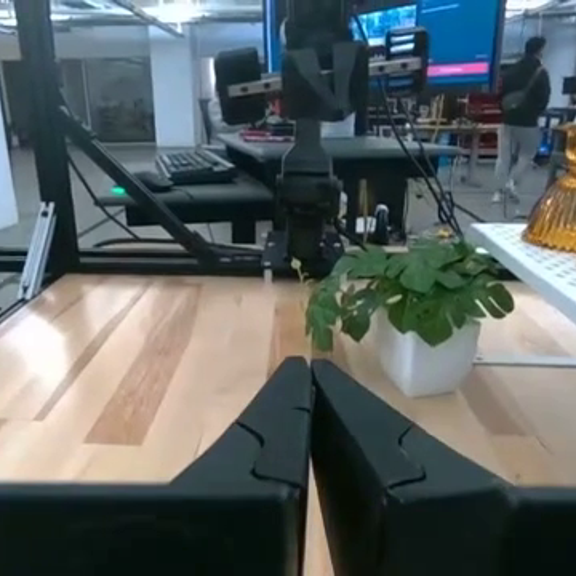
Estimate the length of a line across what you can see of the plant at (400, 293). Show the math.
Physical size ≈ 15.8 cm
Opposite edges: (309, 298), (506, 289)
Size in pixels = √((506 − 309)² + (298 − 289)²) = 197 px
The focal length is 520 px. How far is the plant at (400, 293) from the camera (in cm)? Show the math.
Depth = focal length × physical size ÷ size in pixels = 520 × 15.8 ÷ 197 = 41.7 cm
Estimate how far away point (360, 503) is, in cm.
6.8
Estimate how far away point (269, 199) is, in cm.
106.2
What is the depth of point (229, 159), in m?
1.281
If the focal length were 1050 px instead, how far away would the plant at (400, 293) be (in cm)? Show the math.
Depth = focal length × physical size ÷ size in pixels = 1050 × 15.8 ÷ 197 = 84.2 cm
